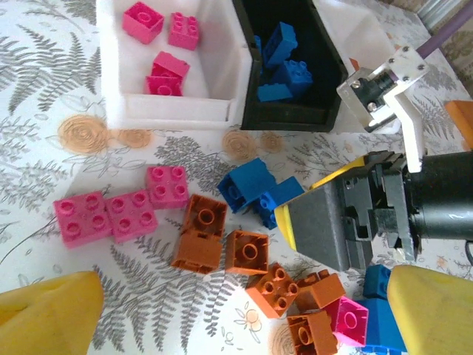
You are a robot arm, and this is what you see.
Q1. What planar move lines the claw up with the orange-brown brick near [273, 291], no forward motion?
A1. right by 26 mm / down by 113 mm

Q2. What is the forward (approach-axis) distance from the jaw tips to the orange brick near [247, 247]?
A2. 124 mm

Q3. If the jaws kept going straight ahead, would they pass within 40 mm of the orange brick near [247, 247]?
A3. nope

Q4. Robot self-check: advance 140 mm in gripper direction; still short of the pink brick near [83, 218]?
A4. nope

Q5. For this frame, decide whether the end effector is aligned with the pink brick near [83, 218] to within 50 mm.
A5. nope

